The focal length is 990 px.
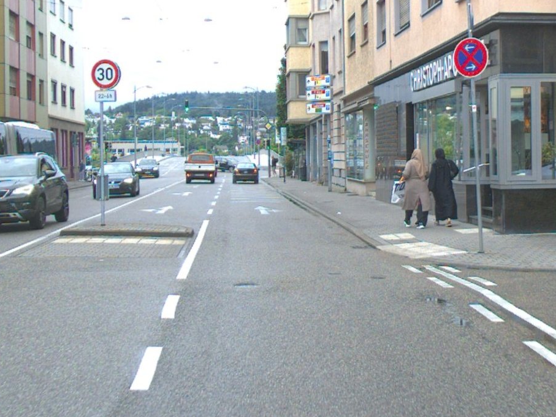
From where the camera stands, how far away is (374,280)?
1206cm

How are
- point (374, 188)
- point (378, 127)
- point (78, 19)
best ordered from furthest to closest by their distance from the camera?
point (78, 19) → point (374, 188) → point (378, 127)

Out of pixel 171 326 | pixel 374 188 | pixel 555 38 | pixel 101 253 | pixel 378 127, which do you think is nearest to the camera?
pixel 171 326

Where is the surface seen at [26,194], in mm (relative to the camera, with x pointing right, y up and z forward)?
(-5332, 291, 21712)

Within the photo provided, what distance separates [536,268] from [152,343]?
6979mm

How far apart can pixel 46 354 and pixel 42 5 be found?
61.0 metres

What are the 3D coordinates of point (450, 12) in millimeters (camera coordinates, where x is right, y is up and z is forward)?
(3842, 4171, 21701)

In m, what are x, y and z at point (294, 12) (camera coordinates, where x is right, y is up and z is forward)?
(0.99, 11.50, 60.69)

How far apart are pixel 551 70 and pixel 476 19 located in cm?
224

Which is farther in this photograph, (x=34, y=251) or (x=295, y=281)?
(x=34, y=251)

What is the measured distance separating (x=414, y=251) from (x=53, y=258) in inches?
219

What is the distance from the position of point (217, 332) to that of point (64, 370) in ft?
5.41

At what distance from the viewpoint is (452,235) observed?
17375mm

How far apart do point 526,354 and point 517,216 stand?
10.5 metres

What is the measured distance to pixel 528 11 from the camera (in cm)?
1752

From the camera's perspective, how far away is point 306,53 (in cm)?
6085

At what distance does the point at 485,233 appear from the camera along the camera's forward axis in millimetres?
17655

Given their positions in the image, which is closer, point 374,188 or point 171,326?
point 171,326

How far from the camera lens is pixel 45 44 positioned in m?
66.1

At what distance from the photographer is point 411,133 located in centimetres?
2750

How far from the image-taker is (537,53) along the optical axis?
57.7ft

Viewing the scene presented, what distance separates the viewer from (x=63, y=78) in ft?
240

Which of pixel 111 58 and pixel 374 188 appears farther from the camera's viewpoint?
pixel 374 188
